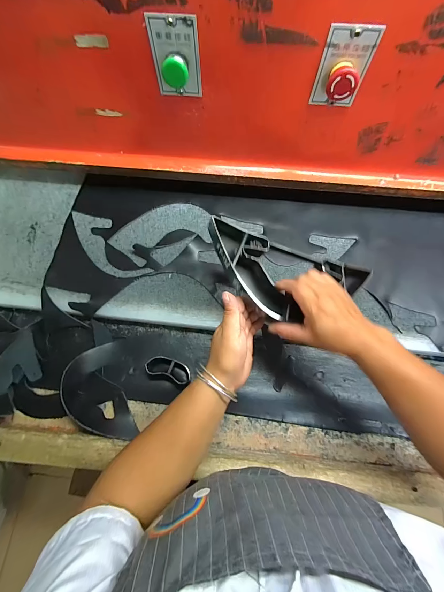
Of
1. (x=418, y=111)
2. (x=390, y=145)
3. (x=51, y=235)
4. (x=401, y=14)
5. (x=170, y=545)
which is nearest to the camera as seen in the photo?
(x=170, y=545)

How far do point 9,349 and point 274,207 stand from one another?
22.25 inches

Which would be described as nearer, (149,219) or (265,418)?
(265,418)

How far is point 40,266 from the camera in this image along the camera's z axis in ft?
1.695

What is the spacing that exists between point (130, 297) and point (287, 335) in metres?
0.296

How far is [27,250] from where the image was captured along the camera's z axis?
526 mm

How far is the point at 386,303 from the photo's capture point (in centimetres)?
48.7

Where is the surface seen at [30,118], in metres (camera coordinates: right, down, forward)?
(-0.333, -0.310, 0.464)

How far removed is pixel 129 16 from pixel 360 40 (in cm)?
27.1

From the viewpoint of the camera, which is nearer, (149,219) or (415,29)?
(415,29)

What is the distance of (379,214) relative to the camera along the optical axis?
0.547 meters

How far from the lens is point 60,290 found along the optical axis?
1.649ft

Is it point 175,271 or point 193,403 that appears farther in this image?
point 175,271

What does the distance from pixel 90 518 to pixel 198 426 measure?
136 mm

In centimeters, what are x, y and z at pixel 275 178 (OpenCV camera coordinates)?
(10.1, -22.4, 50.9)

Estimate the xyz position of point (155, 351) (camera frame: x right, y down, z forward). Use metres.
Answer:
(-0.125, 0.104, 0.501)

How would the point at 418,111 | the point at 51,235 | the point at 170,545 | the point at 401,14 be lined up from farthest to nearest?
the point at 51,235 > the point at 418,111 > the point at 401,14 > the point at 170,545

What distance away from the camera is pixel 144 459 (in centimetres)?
31.3

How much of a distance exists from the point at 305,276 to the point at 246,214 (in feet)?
0.823

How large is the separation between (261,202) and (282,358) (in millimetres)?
331

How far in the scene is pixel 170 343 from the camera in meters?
0.507

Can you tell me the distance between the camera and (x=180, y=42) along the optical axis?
32.8cm

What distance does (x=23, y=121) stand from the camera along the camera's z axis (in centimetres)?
47.1
